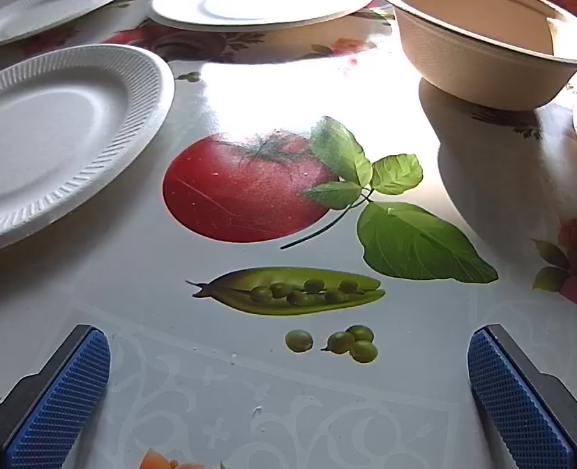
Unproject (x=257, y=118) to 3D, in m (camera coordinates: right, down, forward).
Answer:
(-0.015, -0.054, 0.195)

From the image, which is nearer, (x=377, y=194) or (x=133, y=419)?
(x=133, y=419)

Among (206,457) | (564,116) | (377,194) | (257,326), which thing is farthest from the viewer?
(564,116)

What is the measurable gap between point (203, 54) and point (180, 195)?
0.127 m

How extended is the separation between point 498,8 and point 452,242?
0.184 metres

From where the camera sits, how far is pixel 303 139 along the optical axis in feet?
0.604

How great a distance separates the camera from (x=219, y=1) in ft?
0.992

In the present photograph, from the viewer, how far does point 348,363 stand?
4.53 inches

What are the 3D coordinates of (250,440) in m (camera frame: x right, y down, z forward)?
(-0.009, 0.053, 0.100)

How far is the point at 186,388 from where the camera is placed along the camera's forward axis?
109 millimetres

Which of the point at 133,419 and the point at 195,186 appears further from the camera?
the point at 195,186

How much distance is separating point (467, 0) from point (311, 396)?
251 mm

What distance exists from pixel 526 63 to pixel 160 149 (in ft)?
0.534

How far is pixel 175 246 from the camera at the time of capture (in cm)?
14.4

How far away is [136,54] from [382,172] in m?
0.155

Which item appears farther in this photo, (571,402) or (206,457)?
(206,457)

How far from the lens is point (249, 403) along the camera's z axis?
0.352 feet

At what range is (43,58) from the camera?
0.762 ft

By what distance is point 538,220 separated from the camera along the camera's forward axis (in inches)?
5.94

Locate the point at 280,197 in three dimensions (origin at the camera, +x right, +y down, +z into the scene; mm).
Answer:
(-3, -14, 160)

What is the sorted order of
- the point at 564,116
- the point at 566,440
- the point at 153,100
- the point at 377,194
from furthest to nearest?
the point at 564,116 > the point at 153,100 > the point at 377,194 > the point at 566,440

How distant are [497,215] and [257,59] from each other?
0.162 m

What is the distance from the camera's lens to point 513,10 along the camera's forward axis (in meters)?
0.220
